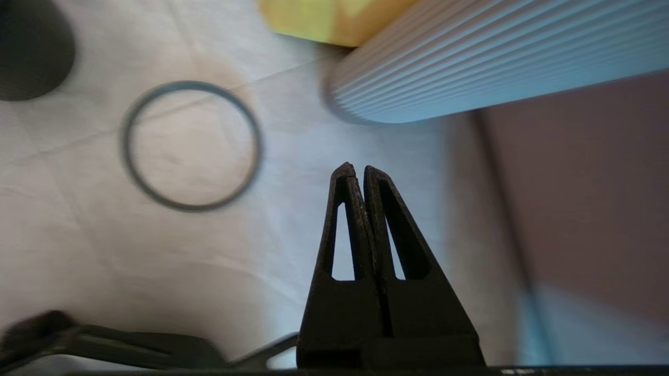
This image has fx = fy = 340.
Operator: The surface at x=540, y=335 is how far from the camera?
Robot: 37.8 in
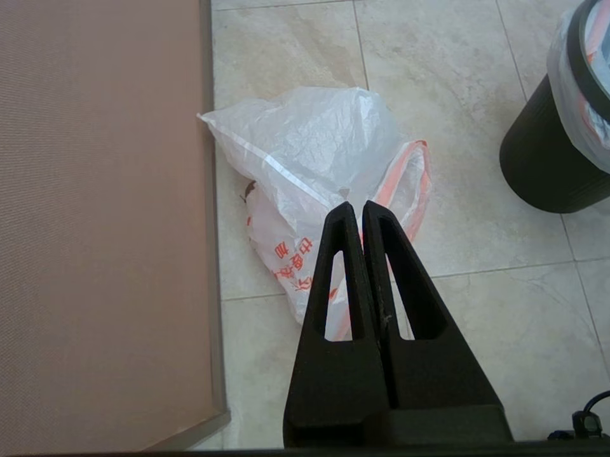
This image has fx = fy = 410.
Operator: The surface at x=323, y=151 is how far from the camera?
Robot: 22.8 in
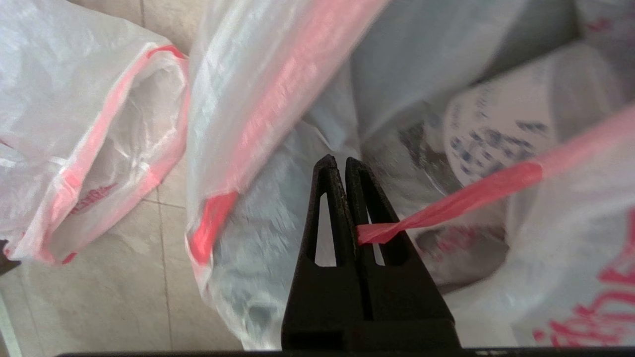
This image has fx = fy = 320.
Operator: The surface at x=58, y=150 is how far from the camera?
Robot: 14.7 in
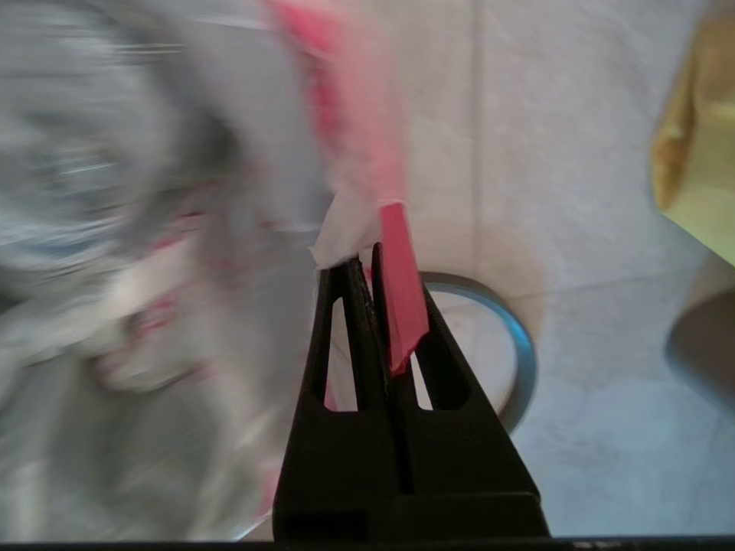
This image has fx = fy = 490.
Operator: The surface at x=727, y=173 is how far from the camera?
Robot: 15.2 in
